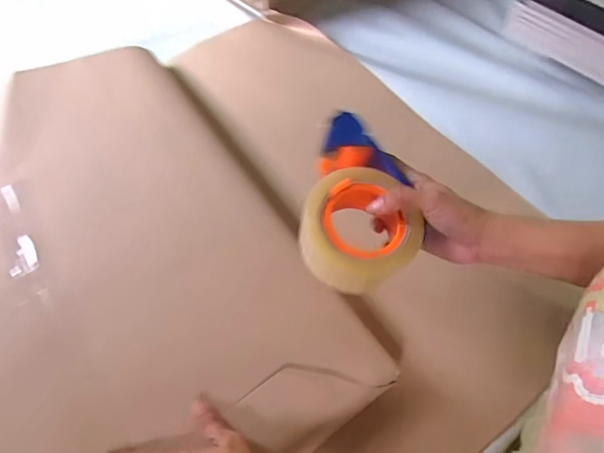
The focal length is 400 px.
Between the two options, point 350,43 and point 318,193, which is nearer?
point 318,193

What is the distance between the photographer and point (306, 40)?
743mm

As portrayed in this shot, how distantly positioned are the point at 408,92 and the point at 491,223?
416mm

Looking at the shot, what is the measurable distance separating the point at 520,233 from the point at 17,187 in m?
0.58

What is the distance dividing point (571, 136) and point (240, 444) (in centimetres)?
64.4

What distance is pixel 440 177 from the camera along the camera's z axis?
2.100 ft

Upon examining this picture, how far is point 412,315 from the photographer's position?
48.0 cm

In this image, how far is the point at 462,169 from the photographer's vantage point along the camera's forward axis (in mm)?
621

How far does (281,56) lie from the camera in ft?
2.38

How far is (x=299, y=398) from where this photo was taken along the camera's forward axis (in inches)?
15.43

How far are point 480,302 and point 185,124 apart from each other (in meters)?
0.44

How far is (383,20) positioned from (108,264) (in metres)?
0.68

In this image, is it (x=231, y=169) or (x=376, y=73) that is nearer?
(x=231, y=169)

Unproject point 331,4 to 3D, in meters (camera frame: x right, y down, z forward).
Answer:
(0.062, -0.466, 0.841)

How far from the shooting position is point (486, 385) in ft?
1.48

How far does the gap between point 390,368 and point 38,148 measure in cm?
53.5

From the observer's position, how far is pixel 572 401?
230 mm

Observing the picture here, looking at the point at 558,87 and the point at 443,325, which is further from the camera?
the point at 558,87

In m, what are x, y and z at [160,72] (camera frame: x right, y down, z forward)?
(-0.231, -0.251, 0.651)

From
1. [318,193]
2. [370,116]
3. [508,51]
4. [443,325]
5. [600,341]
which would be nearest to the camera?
[600,341]

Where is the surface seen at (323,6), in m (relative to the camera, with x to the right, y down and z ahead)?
(0.045, -0.463, 0.844)

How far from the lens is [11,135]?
0.56 m

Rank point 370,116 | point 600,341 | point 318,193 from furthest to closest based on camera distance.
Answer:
point 370,116 → point 318,193 → point 600,341
